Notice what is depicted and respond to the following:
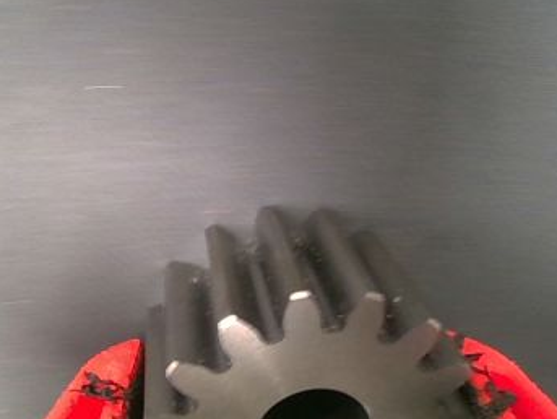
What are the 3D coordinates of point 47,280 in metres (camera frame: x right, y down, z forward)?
(-0.034, 0.011, 0.091)

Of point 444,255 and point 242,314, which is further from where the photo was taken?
point 444,255

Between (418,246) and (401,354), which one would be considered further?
(418,246)

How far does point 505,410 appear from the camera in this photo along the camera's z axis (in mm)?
77

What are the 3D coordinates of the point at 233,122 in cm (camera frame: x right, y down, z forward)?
(-0.6, -1.2, 8.6)

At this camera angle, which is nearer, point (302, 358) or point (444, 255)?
point (302, 358)

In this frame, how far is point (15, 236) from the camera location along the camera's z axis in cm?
8.8

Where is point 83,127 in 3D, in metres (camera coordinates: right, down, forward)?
(-0.027, -0.011, 0.083)

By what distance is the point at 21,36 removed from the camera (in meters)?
0.08

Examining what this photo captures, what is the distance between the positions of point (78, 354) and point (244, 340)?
1.45 inches

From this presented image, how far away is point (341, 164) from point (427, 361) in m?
0.03

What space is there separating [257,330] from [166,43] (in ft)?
0.13

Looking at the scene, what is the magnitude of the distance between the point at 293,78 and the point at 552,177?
4.5 centimetres

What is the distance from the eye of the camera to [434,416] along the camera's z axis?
8.1 cm

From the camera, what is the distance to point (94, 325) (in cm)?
9.5

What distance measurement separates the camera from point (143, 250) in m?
0.09

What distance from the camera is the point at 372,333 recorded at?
75mm

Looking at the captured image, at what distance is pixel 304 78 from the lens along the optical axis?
85 mm

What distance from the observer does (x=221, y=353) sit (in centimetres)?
7.8
